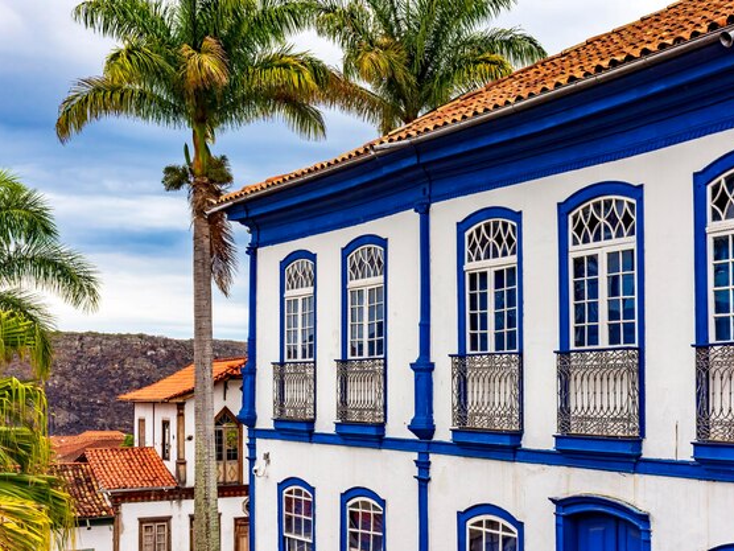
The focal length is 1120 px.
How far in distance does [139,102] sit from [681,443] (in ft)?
40.5

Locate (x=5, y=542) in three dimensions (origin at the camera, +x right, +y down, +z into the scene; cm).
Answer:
(-249, 184, 773)

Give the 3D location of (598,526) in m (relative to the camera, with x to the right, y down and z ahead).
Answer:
(2.28, 2.46, 10.94)

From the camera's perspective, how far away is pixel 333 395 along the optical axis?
50.0 feet

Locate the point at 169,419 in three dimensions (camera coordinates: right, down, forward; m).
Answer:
(-5.33, 3.88, 30.24)

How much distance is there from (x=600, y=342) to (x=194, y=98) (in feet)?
34.1

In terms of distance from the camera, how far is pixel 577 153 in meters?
11.2

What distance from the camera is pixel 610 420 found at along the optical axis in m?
10.5

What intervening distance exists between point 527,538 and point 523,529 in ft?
0.36

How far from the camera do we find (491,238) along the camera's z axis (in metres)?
12.5

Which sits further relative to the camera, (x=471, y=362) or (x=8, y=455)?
(x=471, y=362)

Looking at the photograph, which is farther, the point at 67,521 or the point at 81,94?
the point at 81,94

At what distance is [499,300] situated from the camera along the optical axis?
12.3 metres

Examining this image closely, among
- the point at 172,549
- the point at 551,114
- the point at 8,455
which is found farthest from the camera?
the point at 172,549

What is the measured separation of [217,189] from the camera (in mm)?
20263

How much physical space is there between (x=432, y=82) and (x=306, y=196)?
745 centimetres

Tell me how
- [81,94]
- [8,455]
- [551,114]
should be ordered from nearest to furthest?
[8,455] < [551,114] < [81,94]

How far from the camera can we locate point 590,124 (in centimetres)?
1087

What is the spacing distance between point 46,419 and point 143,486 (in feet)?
65.1

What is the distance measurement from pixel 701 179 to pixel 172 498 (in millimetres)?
21772

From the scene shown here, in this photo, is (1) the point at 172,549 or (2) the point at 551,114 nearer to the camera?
(2) the point at 551,114

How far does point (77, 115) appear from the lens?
19.0 meters

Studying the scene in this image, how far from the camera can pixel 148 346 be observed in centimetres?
4633
